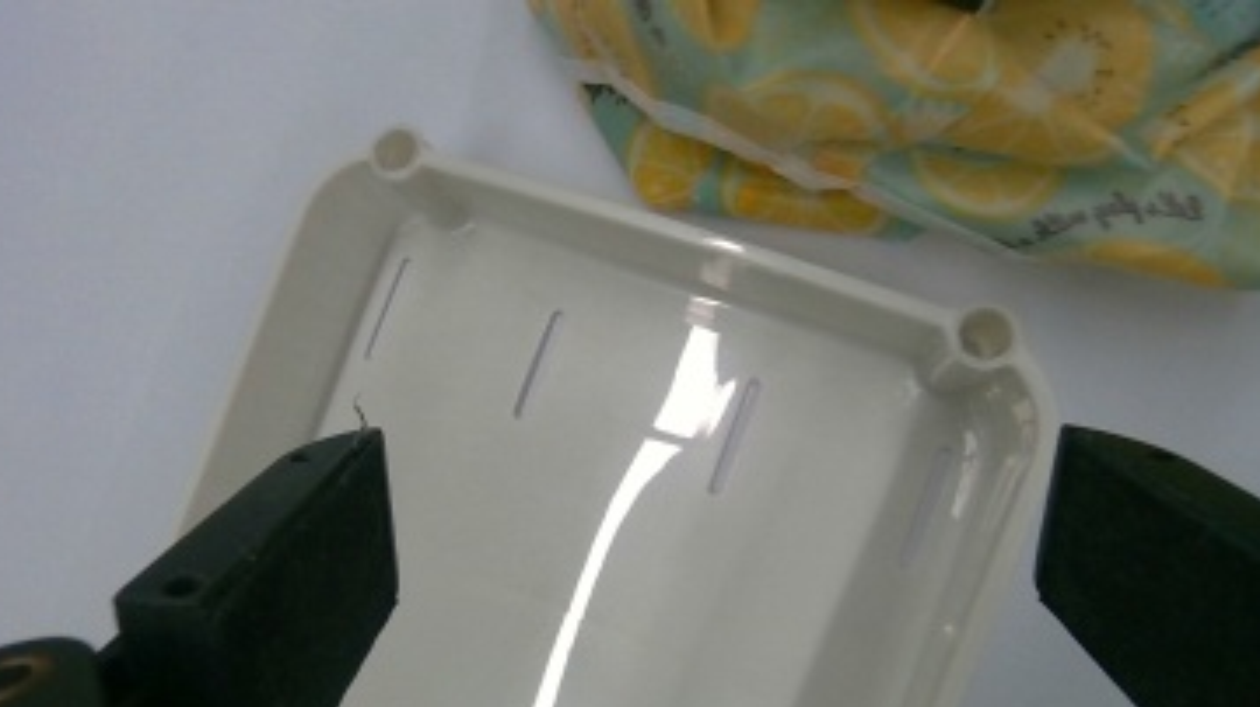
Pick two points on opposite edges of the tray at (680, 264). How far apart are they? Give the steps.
Real size ≈ 20.5 cm
Edges: (216, 446), (963, 673)
Size in the image = √((963 - 216)² + (673 - 446)²) = 781 px
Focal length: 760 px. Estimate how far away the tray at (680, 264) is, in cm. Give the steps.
Depth = focal length · real size / size in the image = 760 · 20.5 / 781 = 19.9 cm
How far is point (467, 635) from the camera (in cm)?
22.8
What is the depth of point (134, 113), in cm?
27.6
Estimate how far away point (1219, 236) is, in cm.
16.2
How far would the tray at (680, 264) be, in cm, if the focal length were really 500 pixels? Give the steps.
Depth = focal length · real size / size in the image = 500 · 20.5 / 781 = 13.1 cm
